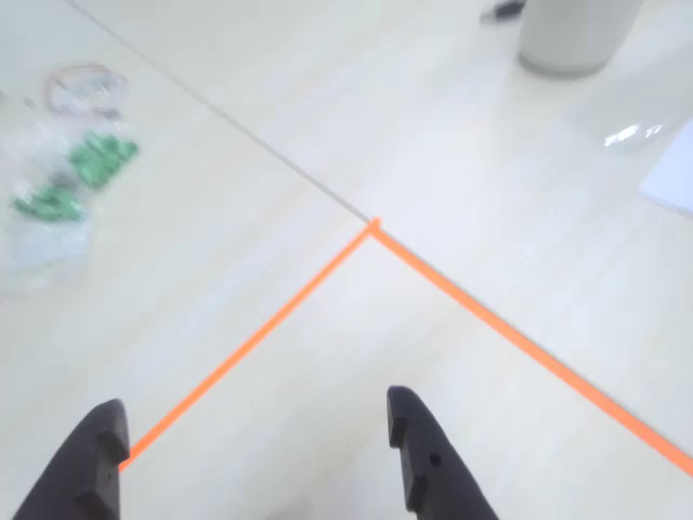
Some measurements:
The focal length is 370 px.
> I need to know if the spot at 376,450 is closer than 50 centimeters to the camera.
yes
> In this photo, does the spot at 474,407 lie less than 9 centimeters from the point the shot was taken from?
no
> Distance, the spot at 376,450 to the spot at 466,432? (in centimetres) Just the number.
5.2
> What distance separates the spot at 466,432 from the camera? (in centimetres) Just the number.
21.5
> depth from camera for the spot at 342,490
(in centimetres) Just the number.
20.7
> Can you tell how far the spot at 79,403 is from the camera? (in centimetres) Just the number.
26.0
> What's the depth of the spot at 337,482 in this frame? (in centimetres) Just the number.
20.9
